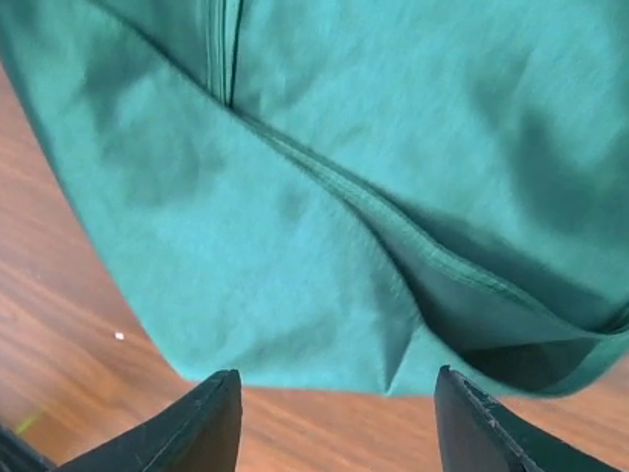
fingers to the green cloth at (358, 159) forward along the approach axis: 89 mm
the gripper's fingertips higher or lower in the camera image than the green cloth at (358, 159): lower
